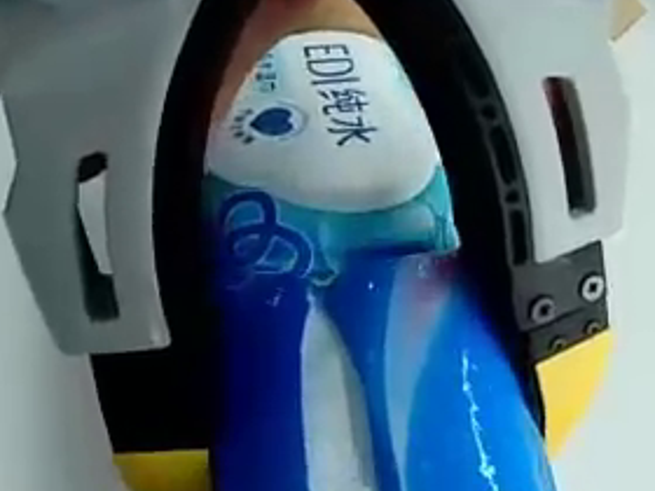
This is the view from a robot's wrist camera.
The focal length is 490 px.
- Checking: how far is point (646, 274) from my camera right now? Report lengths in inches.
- Roughly 7.9 inches.
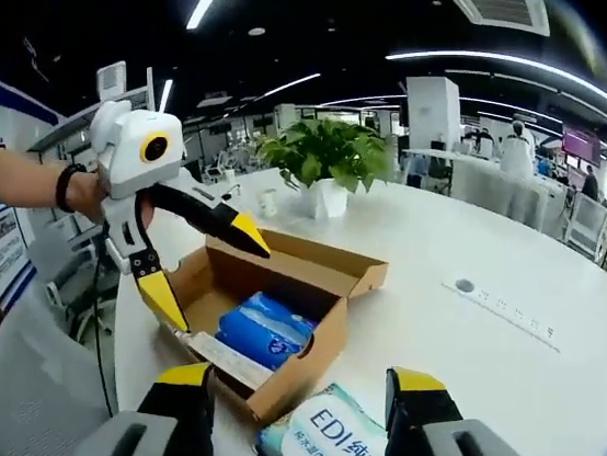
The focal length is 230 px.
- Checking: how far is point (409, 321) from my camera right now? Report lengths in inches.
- Roughly 11.8 inches.
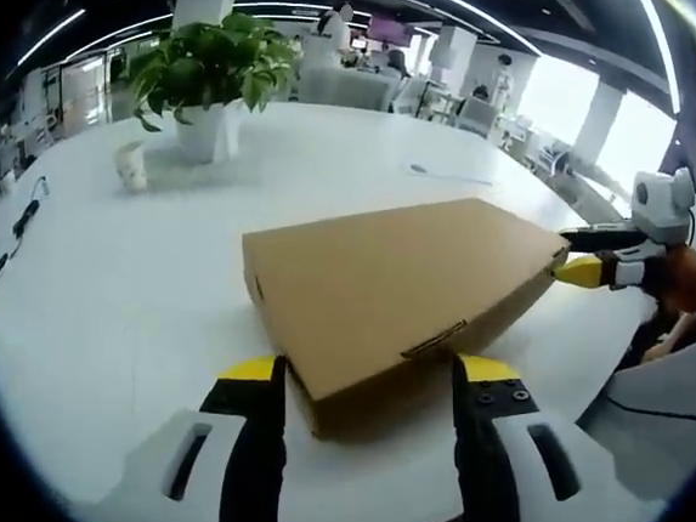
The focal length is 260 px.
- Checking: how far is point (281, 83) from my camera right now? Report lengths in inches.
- Roughly 17.6 inches.
